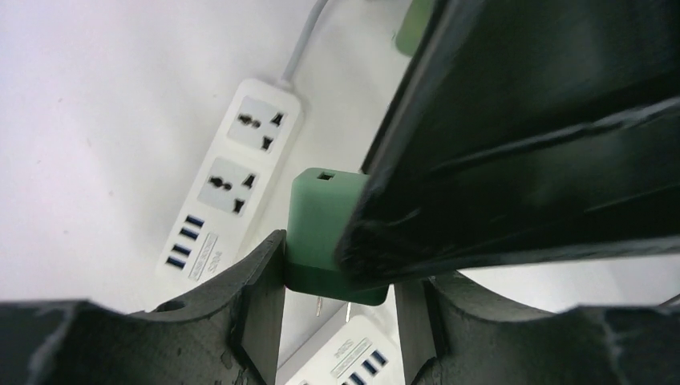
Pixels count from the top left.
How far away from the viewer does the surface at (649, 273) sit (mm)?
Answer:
303
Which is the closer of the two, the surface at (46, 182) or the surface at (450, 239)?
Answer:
surface at (450, 239)
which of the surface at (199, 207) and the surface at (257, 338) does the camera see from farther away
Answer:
surface at (199, 207)
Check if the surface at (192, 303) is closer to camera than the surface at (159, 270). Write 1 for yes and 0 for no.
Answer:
1
